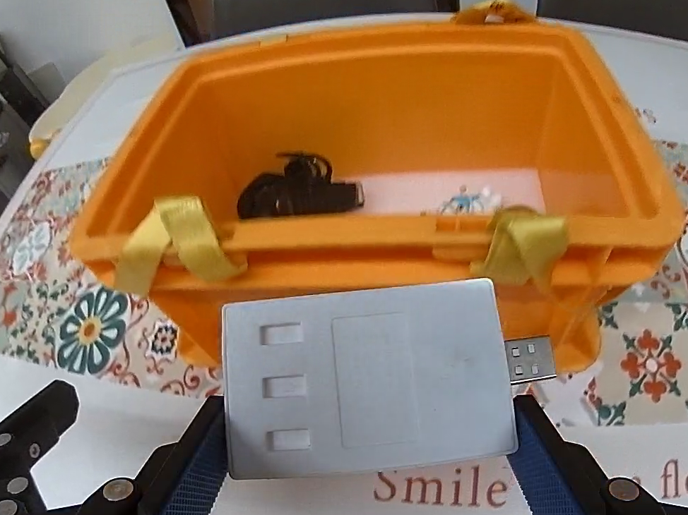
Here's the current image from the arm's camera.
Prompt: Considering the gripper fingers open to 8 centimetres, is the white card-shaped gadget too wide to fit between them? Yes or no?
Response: No.

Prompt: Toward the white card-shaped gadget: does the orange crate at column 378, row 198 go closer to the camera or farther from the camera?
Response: Closer.

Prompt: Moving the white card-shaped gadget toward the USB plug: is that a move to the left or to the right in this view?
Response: Right.

